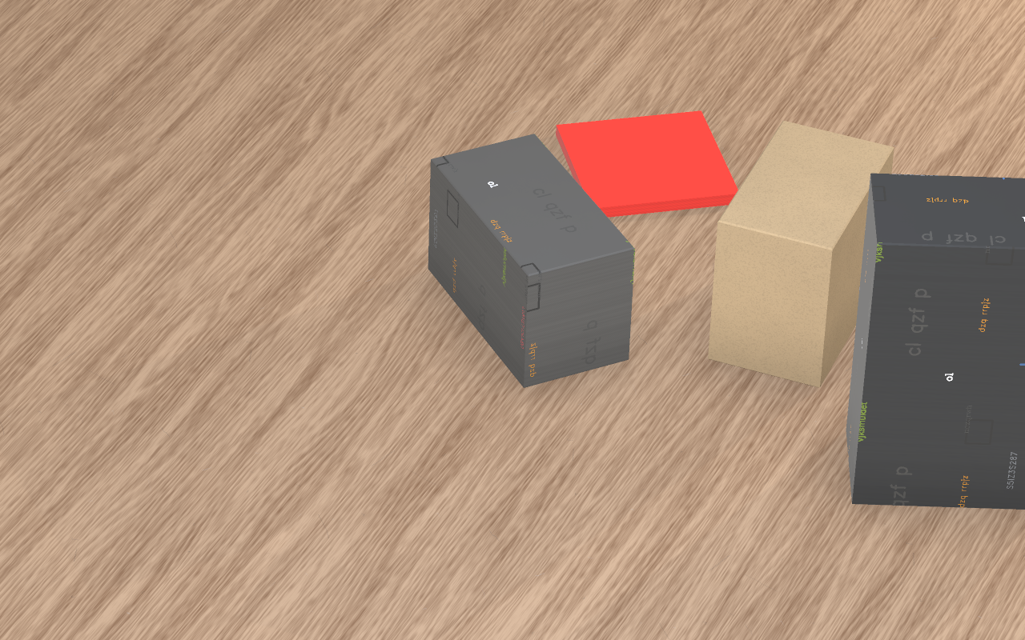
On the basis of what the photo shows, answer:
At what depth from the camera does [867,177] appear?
2.404 meters

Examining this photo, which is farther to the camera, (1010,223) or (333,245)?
(333,245)

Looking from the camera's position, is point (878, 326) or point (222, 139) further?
point (222, 139)

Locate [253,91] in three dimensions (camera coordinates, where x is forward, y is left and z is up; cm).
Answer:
(262.7, 15.6, 13.8)

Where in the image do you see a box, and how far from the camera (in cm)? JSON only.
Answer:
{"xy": [793, 254], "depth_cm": 235.9}

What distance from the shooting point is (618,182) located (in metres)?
2.547

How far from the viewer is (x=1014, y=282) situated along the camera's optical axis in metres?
2.233

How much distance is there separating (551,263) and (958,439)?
242mm

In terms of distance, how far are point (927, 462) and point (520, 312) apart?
0.784 feet

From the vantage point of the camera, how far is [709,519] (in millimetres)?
2306

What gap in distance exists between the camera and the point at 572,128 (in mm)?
2592

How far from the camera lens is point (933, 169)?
8.471 feet

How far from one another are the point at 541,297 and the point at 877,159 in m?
0.209

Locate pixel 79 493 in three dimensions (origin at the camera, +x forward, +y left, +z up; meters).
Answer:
(2.307, 0.229, -0.092)

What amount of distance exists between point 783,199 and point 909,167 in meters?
0.218

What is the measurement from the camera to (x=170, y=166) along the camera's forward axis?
2.559 meters

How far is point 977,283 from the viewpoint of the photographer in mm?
2233

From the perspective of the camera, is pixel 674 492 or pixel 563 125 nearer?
pixel 674 492
